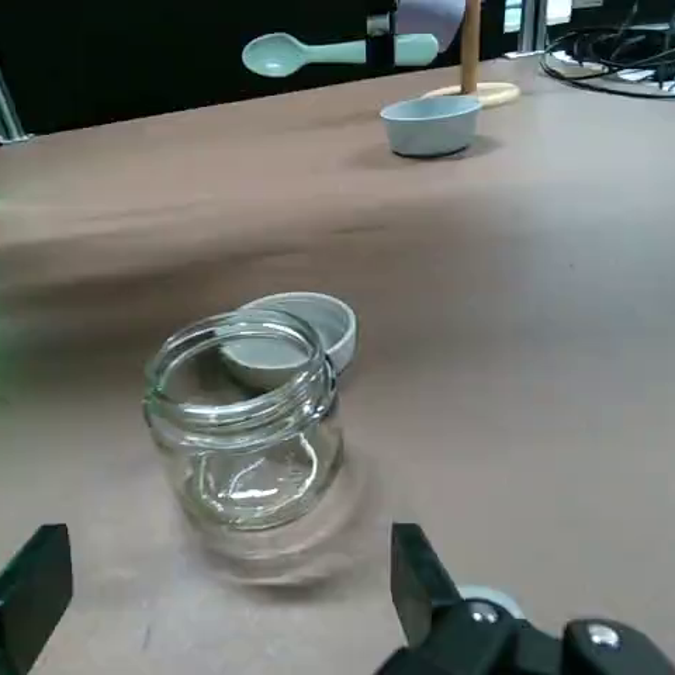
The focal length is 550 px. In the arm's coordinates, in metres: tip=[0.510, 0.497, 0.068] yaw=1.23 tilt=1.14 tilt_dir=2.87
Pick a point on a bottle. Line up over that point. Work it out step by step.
Bottle: at (242, 429)
Spot straight below the gripper: (269, 650)
Error right in the image ≈ -0.003 m
Error up in the image ≈ 0.063 m
Image right, in the arm's axes = (cos(yaw), sin(yaw)) = (cos(1.23), sin(1.23)) = (0.334, 0.942)
Image up, in the arm's axes = (-sin(yaw), cos(yaw)) = (-0.942, 0.334)
Move = error right * image right + error up * image up = -0.003 * (0.334, 0.942) + 0.063 * (-0.942, 0.334) = (-0.060, 0.018) m
New position = tip + move = (0.510, 0.497) + (-0.060, 0.018) = (0.450, 0.515) m
Length of the move = sqrt((-0.060)^2 + 0.018^2) = 0.063 m
Lined up before the move (within 0.02 m)? 0.063 >= 0.02, so no
